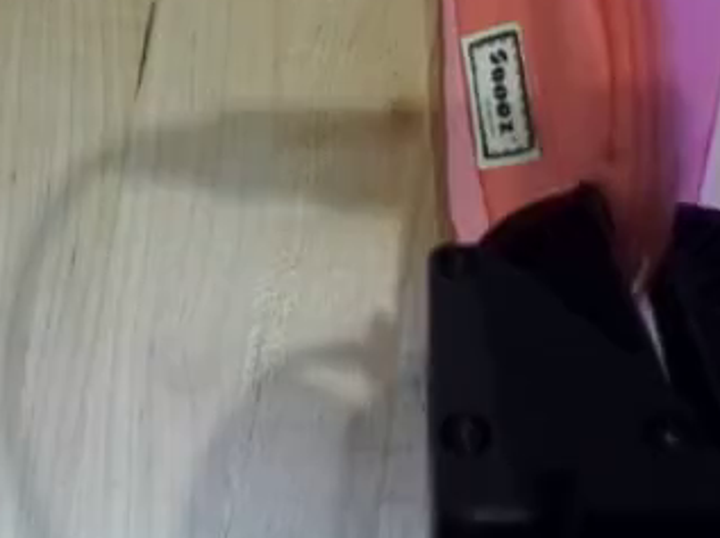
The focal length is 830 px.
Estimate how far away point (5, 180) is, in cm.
25.7
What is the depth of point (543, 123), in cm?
20.4
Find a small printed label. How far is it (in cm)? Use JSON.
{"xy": [507, 144], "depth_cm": 21.5}
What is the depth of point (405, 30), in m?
0.27
